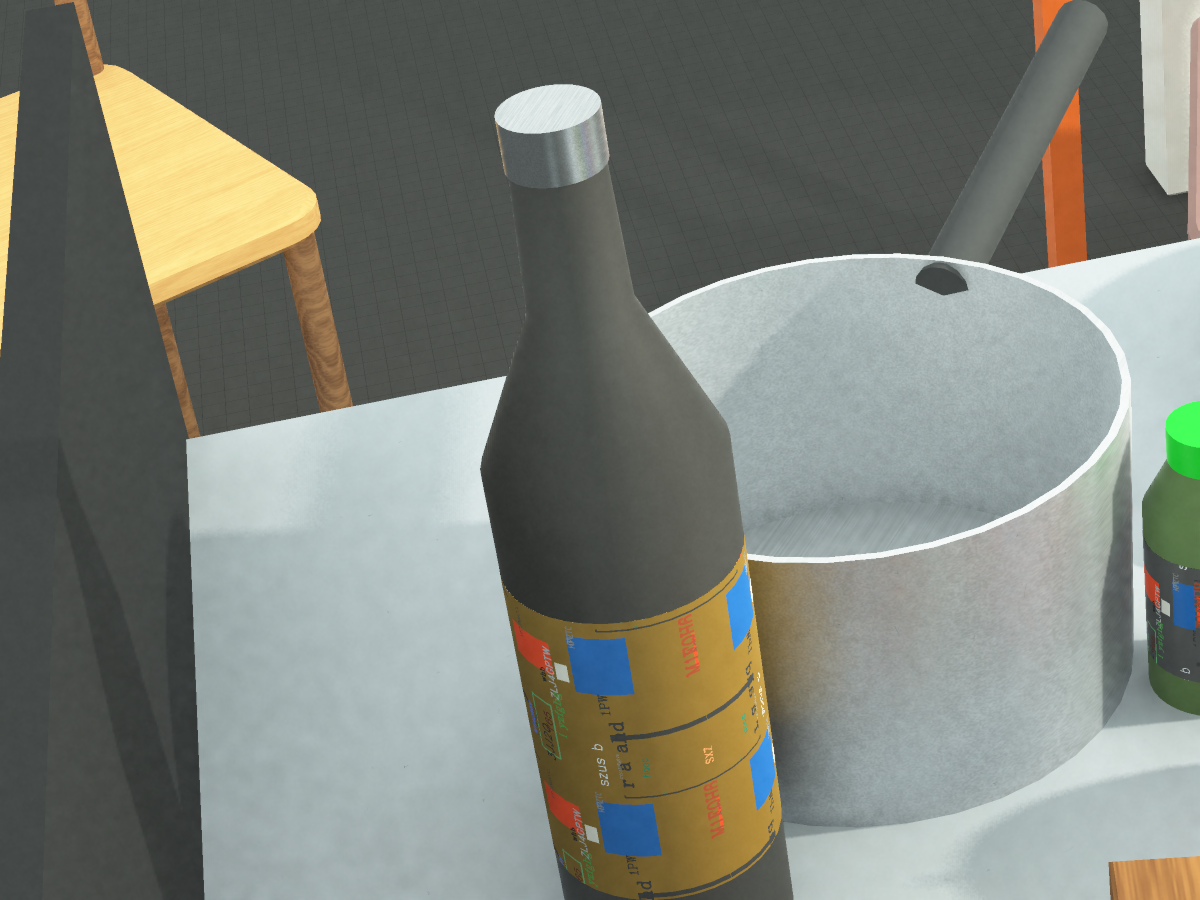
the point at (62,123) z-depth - 1032 mm
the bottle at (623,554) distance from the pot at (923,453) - 312 mm
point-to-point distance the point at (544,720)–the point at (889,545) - 264 mm
